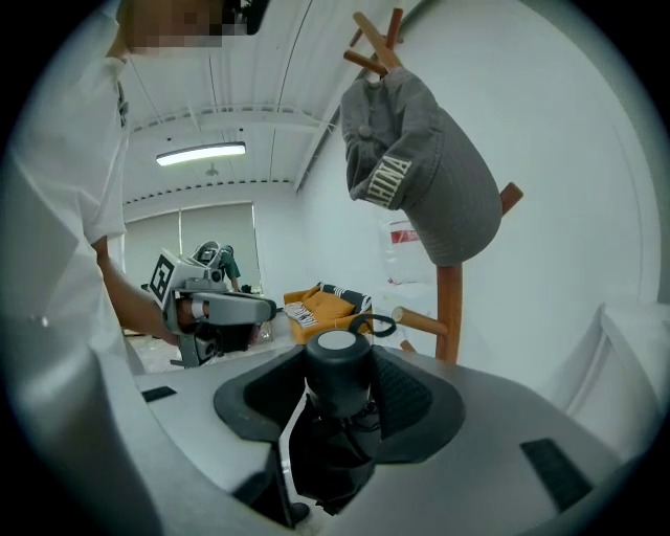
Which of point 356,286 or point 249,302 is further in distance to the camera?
point 356,286

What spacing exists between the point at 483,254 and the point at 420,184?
0.752m

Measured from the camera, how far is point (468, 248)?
0.120 meters

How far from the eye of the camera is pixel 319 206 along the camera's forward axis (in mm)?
2443

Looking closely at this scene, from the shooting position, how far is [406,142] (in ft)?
0.351

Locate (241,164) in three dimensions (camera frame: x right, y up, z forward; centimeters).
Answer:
(-175.7, 190.0, 234.3)

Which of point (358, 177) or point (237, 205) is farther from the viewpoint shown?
point (237, 205)

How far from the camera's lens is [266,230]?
3.312 metres

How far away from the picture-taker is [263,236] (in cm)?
329.4

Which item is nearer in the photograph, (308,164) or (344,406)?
(344,406)

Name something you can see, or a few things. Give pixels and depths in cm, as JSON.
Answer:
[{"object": "grey cap", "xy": [429, 177], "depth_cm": 11.5}, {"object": "folded black umbrella", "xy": [337, 366], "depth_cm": 8.9}, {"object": "wooden coat stand", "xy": [451, 303], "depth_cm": 16.6}]

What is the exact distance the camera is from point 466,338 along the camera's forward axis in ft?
2.160

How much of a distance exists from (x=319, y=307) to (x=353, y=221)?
1.087 metres

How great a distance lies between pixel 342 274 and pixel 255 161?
2584mm

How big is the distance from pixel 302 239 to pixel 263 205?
1183 millimetres

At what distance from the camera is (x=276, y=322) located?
9.350 ft

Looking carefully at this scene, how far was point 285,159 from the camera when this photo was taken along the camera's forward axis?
2.522 m

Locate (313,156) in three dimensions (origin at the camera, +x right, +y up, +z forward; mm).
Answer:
(-412, 1978, 2446)
